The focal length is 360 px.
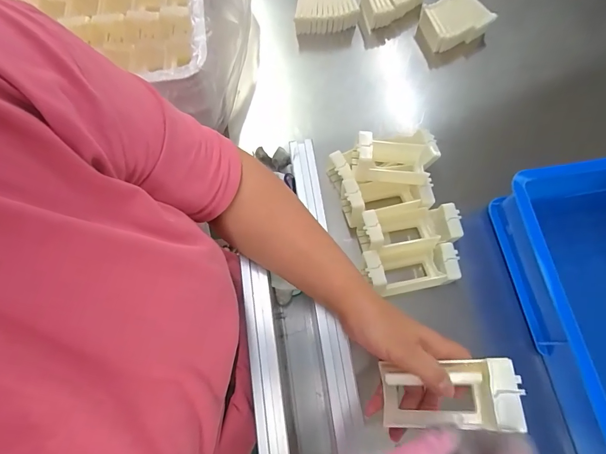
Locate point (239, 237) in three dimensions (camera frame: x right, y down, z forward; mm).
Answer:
(-61, 10, 341)

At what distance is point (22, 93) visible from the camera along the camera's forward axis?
16.5 cm

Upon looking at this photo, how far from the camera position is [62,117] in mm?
178

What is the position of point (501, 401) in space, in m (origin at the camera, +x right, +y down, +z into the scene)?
(0.142, 0.125, 0.255)

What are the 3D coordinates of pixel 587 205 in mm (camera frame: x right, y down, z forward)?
(433, -32, 542)

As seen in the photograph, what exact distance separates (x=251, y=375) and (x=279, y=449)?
7.2 centimetres

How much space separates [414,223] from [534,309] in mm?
201

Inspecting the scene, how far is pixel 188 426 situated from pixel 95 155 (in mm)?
179

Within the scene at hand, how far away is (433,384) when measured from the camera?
0.880 feet

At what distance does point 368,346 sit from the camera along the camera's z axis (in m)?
0.296

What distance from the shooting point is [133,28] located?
55.5 cm

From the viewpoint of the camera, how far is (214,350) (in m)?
0.267

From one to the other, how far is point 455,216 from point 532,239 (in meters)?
0.095

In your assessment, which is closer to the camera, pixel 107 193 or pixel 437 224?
pixel 107 193

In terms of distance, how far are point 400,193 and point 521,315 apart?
0.777 ft

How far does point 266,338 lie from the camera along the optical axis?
37.3 centimetres

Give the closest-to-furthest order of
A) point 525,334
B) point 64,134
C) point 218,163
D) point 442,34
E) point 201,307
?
point 64,134, point 201,307, point 218,163, point 525,334, point 442,34

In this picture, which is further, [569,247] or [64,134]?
[569,247]

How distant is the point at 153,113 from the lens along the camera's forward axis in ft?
0.795

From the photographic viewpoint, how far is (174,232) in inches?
9.65

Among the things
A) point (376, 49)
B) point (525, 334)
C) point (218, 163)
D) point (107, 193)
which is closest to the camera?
point (107, 193)

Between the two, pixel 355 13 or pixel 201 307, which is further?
pixel 355 13

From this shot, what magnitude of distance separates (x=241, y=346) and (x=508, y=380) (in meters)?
0.239
